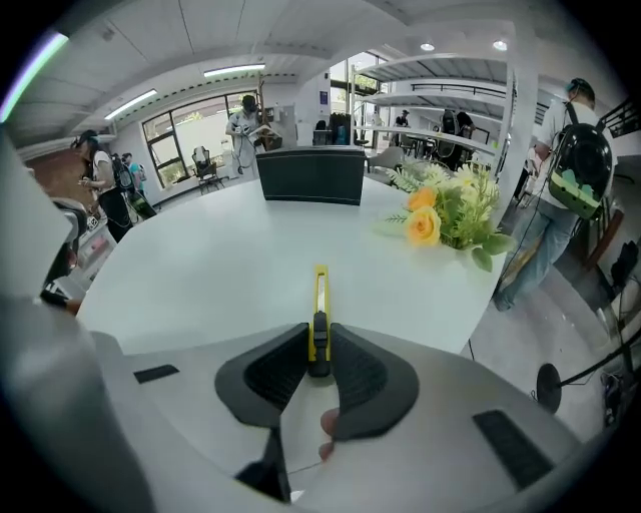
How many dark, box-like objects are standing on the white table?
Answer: There is one dark, box-like object on the table.
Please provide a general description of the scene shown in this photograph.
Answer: The photograph shows a bright indoor workspace viewed through a wide-angle lens, with a white table in the foreground. Flowers and a dark, box-like object rest on the table. Several people are standing in the room, and there are windows and shelving in the background.
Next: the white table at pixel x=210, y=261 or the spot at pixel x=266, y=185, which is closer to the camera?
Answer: The white table at pixel x=210, y=261 sits closer.
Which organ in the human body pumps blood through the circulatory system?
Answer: The heart
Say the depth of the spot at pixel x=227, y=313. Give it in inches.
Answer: About 4.9 in from the camera.
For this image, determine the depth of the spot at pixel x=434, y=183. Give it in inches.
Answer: Roughly 7.3 in.
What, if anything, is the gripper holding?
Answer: The gripper is holding a yellow and black utility knife.
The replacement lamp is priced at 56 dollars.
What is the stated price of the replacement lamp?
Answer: 56 dollars
